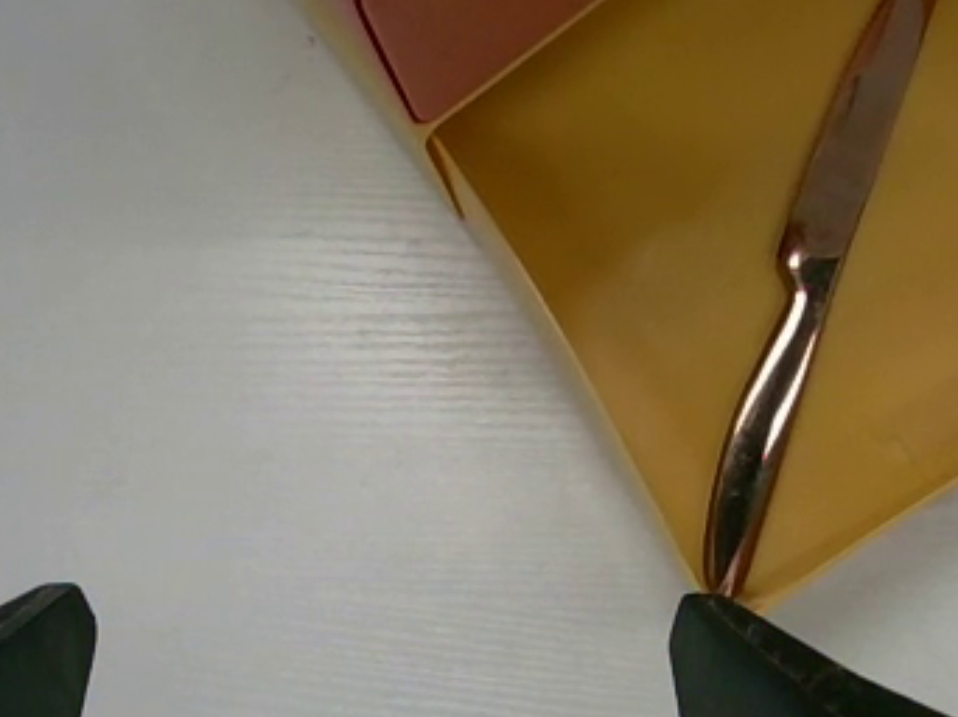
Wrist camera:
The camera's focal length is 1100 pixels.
How much further along its pointing direction must the tool tip go to reach the level of the slim copper utensil located at 875,79 in mm? Leave out the unit.
227
How far do I need to slide sideways to line up with the slim copper utensil located at 875,79 in mm?
right: 144
